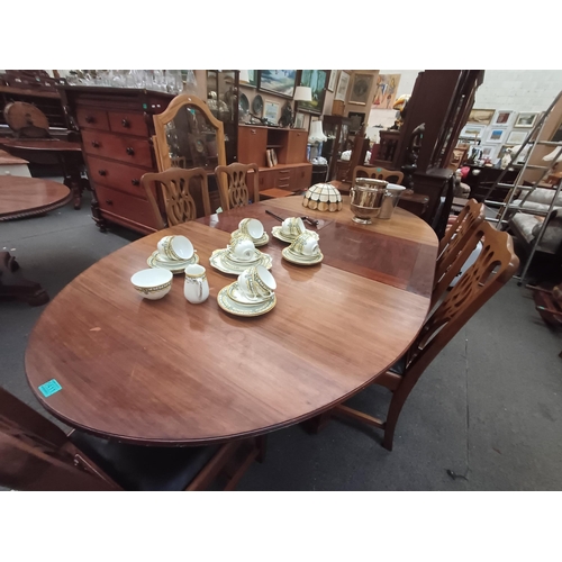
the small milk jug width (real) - 7 cm
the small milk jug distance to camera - 88 cm
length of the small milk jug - 11 cm
